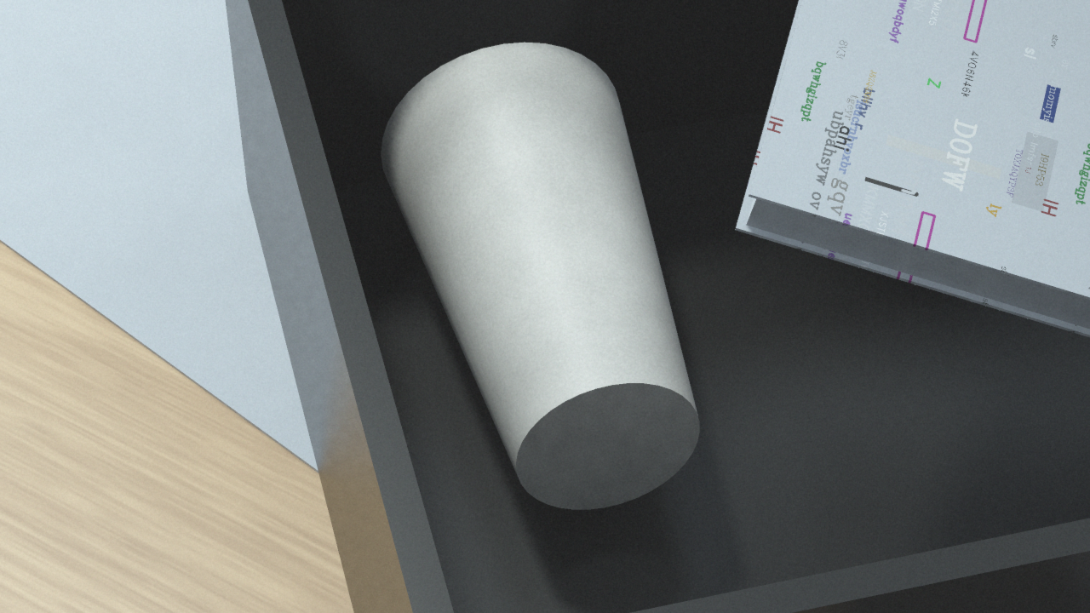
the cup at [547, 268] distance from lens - 70 cm
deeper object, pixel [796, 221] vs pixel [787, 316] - pixel [787, 316]
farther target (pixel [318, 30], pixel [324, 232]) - pixel [318, 30]
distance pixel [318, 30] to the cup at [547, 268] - 11 cm
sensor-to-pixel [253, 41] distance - 69 cm
